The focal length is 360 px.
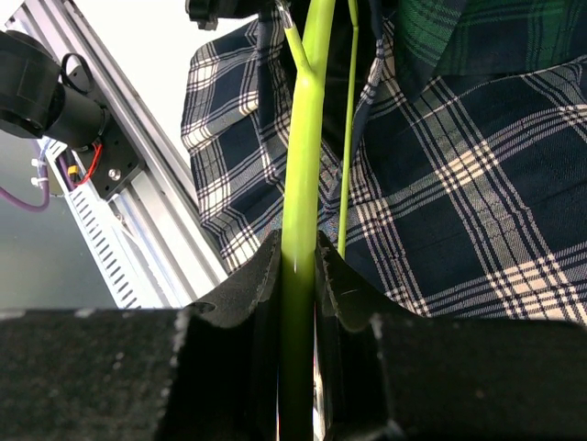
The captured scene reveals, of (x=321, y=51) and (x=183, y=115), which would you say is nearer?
(x=321, y=51)

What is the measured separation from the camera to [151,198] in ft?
1.348

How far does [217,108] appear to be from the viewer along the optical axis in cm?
40.8

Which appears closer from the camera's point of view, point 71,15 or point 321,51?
point 321,51

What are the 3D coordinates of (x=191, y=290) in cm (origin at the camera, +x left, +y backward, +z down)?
(10.4, -36.2, 6.7)

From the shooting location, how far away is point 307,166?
0.449 feet

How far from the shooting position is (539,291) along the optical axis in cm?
23.7

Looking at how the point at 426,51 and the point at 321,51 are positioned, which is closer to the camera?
the point at 321,51

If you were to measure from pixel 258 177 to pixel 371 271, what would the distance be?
0.149m

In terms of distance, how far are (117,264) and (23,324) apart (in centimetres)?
40.7

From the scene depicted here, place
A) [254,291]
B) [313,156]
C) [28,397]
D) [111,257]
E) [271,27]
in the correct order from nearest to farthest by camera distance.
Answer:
1. [28,397]
2. [254,291]
3. [313,156]
4. [271,27]
5. [111,257]

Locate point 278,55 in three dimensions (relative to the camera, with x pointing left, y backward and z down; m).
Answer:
(0.011, -0.239, -0.112)

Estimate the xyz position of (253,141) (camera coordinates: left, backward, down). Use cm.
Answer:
(4.3, -37.8, -8.6)

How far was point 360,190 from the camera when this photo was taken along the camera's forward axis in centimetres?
30.8

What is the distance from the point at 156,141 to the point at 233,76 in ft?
0.407

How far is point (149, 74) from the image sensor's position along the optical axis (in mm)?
477

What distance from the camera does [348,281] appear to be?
9.9 centimetres

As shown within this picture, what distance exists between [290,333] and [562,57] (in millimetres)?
298

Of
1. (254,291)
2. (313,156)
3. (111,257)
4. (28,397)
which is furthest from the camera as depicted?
(111,257)

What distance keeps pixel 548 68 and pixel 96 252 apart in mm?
481

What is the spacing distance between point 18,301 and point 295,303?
0.476 metres

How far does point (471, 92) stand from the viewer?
285mm

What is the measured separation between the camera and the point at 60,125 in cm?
40.4
